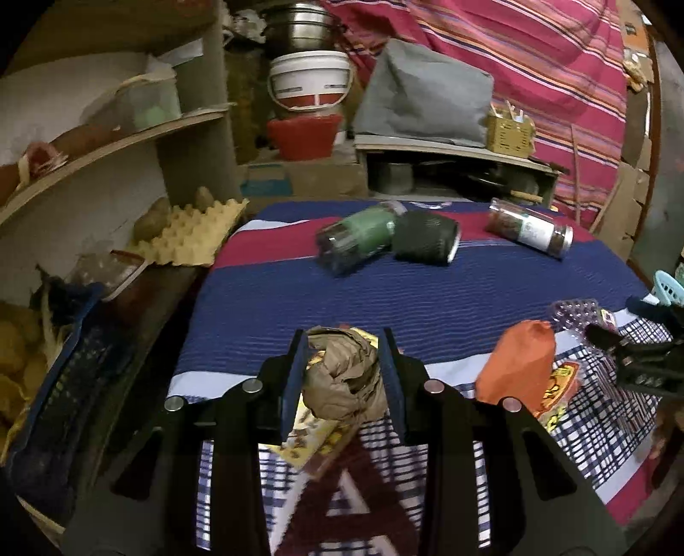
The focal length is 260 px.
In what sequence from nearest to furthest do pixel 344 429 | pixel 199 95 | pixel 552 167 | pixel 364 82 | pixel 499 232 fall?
pixel 344 429, pixel 499 232, pixel 199 95, pixel 552 167, pixel 364 82

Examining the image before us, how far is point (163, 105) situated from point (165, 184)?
34.9cm

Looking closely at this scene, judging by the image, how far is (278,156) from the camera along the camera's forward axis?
2.508 feet

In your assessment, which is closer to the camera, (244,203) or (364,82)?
(244,203)

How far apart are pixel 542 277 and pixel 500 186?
25.35 inches

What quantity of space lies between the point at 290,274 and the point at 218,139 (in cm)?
52.0

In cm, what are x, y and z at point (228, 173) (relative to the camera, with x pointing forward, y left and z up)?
(64.4, 31.2, 27.4)

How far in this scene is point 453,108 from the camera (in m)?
0.693

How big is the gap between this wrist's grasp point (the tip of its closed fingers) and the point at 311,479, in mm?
105

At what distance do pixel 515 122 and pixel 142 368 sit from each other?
118.0 cm

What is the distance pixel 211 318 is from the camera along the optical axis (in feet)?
0.849

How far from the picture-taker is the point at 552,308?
240 millimetres

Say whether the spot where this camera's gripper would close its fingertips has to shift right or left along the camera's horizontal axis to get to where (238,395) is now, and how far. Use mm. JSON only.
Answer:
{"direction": "left", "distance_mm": 30}

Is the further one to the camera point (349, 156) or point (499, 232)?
point (349, 156)

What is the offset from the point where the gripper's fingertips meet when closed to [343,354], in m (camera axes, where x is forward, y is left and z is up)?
(-0.020, -0.001, 0.000)

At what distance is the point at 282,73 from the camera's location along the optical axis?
2.367ft

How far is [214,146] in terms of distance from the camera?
598 millimetres

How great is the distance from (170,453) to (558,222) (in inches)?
18.90

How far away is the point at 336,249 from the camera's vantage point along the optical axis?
0.285 meters

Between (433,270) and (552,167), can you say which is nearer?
(433,270)

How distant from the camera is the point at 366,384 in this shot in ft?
0.362

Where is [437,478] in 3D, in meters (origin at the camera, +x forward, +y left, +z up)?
(0.040, -0.020, -0.042)

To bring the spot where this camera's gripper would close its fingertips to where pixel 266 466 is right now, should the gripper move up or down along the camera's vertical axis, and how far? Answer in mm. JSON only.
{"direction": "down", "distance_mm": 100}

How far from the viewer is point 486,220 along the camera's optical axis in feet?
1.337

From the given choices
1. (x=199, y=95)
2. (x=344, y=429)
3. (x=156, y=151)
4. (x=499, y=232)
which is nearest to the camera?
(x=344, y=429)

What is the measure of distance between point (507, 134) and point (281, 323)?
3.010 ft

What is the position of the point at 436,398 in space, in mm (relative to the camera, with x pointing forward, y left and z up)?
(66, -27, -36)
